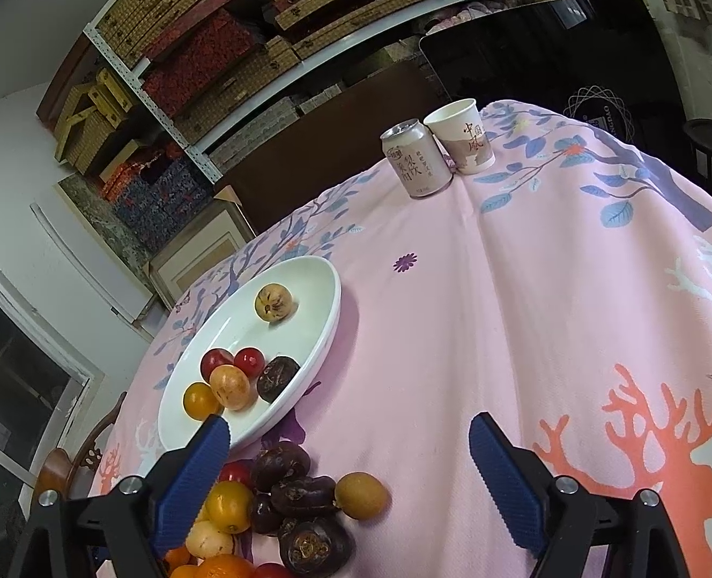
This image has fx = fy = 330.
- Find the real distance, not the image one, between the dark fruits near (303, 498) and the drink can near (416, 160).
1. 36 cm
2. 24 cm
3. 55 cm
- 1. 36 cm
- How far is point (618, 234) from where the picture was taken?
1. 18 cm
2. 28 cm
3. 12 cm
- 1. 18 cm
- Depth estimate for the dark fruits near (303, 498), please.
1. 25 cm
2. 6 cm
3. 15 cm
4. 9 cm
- 3. 15 cm
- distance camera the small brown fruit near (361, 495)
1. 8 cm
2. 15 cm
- 2. 15 cm
